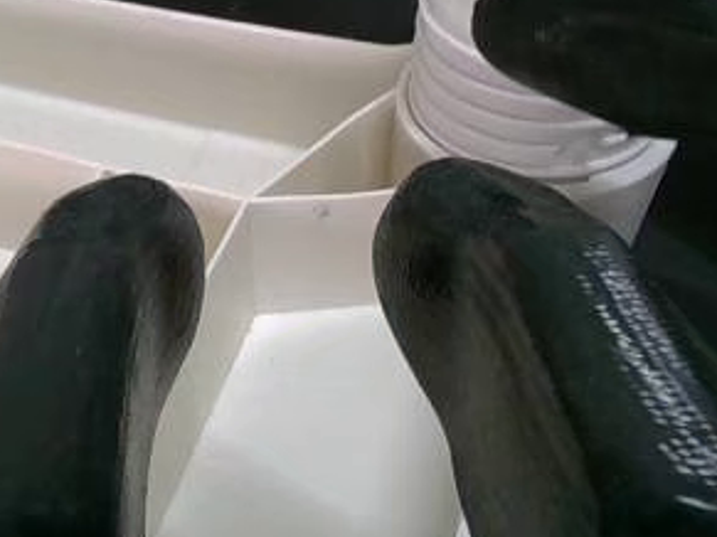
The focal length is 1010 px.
What's the depth of the point at (x=269, y=139) in this frame? -> Around 23.9 cm.
Quick check: how far is the point at (x=511, y=242) from the point at (x=555, y=321)? -> Around 0.9 cm.
What depth does the camera see the point at (x=38, y=55) at? -> Around 24.1 cm.
What's the as-the-crow-flies distance from the point at (x=422, y=264) to the point at (x=659, y=23)? -> Around 7.1 cm.
How distant is the point at (x=269, y=139) from the point at (x=38, y=55)? -> Around 6.3 cm.
Which is closest to the camera between the point at (x=659, y=23) and the point at (x=422, y=264)? -> The point at (x=422, y=264).
I need to know which of the point at (x=511, y=242) and the point at (x=294, y=491) is farther from the camera. -> The point at (x=294, y=491).
